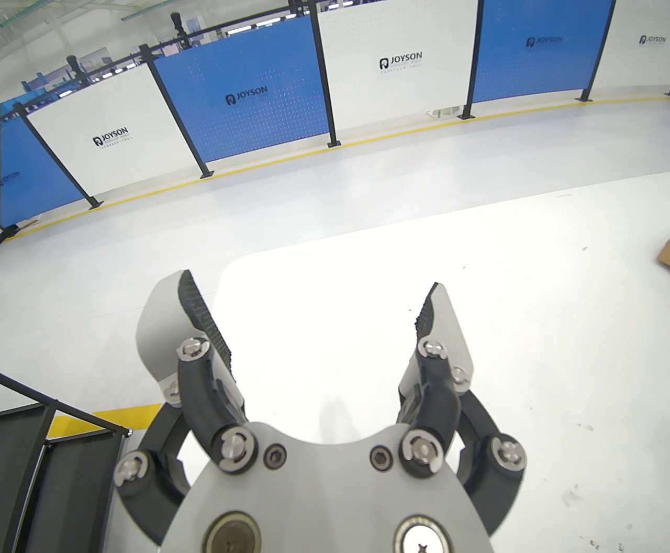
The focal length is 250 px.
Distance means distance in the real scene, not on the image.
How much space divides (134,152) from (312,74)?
1.943m

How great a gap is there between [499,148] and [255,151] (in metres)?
2.311

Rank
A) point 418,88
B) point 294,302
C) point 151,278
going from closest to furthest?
1. point 294,302
2. point 151,278
3. point 418,88

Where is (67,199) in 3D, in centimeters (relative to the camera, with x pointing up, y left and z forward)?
(93.6, 289.7, 259.9)

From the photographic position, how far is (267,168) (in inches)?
99.05

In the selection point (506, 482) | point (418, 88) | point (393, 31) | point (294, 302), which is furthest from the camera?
point (418, 88)

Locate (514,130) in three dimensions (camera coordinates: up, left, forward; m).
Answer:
(1.382, -1.711, 2.153)

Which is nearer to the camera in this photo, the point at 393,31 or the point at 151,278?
the point at 151,278

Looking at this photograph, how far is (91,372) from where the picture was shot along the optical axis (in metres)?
1.260

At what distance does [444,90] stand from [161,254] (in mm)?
2918

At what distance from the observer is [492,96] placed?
7.800ft

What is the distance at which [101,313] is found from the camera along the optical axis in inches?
60.91

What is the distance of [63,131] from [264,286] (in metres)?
3.349

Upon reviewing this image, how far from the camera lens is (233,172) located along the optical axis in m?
2.646

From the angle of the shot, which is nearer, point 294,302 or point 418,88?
point 294,302

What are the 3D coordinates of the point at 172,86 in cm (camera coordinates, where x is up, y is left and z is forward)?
(177.2, 138.9, 213.6)

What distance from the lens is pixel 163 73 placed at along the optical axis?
6.751ft

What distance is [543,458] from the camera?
200 mm

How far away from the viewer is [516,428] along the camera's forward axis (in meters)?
0.220

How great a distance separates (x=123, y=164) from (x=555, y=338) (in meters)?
3.518

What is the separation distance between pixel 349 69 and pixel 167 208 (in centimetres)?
208.7

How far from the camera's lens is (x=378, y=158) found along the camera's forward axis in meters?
2.229

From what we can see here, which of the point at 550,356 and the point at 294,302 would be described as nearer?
the point at 550,356
